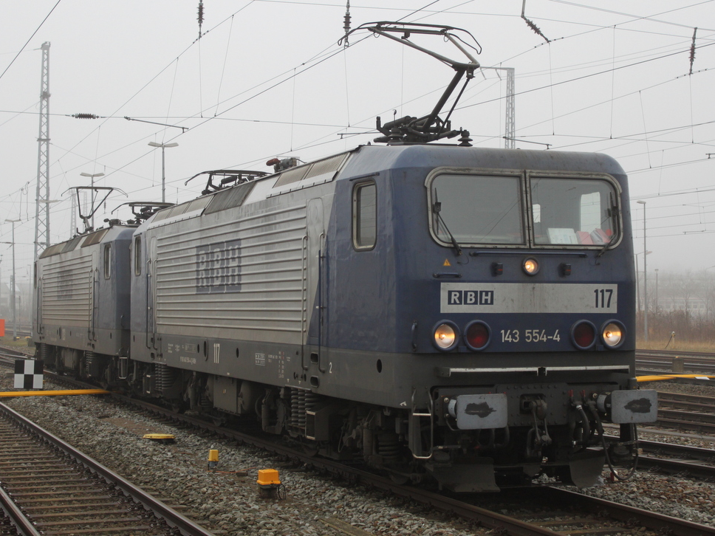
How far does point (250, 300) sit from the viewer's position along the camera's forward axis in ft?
35.2

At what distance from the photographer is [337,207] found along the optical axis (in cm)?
852

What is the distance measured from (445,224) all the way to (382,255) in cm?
65

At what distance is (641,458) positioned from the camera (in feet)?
31.5

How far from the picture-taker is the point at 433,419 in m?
7.40

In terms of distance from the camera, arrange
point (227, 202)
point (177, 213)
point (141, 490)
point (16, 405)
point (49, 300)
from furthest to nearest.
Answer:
point (49, 300)
point (16, 405)
point (177, 213)
point (227, 202)
point (141, 490)

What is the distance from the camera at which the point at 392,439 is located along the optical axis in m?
8.11

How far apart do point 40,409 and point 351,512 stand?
34.9 ft

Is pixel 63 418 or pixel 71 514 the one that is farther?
pixel 63 418

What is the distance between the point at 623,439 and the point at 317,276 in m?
3.52

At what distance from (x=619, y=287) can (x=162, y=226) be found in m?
8.96

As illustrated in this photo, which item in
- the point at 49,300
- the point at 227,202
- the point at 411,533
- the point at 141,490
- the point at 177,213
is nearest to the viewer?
the point at 411,533

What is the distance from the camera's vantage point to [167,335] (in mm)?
14057

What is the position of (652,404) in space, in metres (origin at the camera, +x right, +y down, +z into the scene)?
(2.75, 1.27, 7.59)

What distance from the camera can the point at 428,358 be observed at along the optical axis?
737cm

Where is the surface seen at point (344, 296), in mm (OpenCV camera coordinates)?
(-132, 291, 8359)

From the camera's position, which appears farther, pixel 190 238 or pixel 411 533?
pixel 190 238

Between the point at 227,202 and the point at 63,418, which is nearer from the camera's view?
the point at 227,202

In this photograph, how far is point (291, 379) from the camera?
9.55 metres

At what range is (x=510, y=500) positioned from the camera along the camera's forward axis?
7999 mm

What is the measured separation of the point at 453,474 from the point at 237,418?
713 cm

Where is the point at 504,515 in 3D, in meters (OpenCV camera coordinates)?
(1.29, 2.18, 7.17)

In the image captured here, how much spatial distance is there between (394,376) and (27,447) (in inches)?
273
